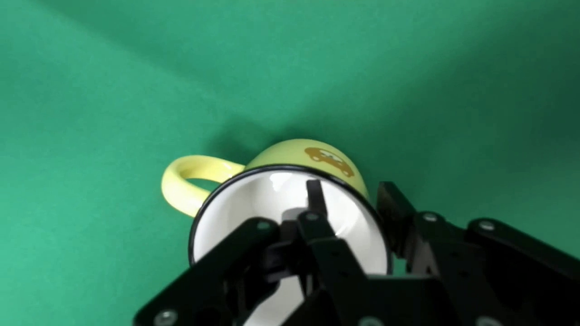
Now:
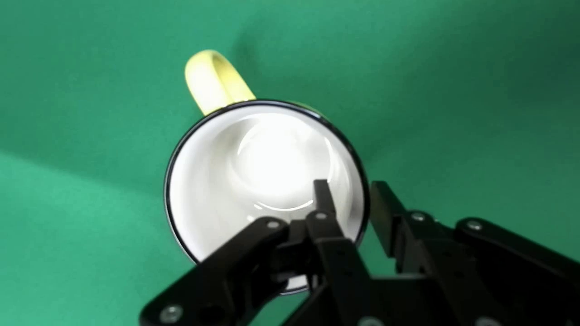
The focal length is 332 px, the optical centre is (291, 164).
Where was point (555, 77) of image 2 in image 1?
out of view
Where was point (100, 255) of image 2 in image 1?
[93, 132]
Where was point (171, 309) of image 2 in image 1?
on the gripper
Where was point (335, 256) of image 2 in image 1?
on the gripper
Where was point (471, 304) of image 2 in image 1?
on the gripper
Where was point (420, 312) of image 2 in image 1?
on the gripper
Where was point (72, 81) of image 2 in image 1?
out of view
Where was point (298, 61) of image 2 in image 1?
out of view
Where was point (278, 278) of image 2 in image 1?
on the gripper
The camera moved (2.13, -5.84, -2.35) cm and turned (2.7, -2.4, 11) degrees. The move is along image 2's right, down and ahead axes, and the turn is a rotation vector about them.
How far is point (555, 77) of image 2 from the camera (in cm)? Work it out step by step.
Match in image 1: out of view, so can't triangulate
Depth by eye ≈ 20.4 cm
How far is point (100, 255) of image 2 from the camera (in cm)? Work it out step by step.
Match in image 1: (93, 132)
Lens distortion: small
With the camera's turn undone = (93, 132) rotated by (-2.7, 2.4, -11) degrees = (111, 184)
Parallax in y = 184 − 255 = -71 px
Pixels from centre = 184 − 164 = 20 px
Depth = (focal length × move down − pixels from centre × move ahead) / parallax = (332 × (-5.84) − 20 × (-2.35)) / (-71) = (-1938.88 − (-47)) / (-71) = -1891.88 / (-71) = 26.6 cm
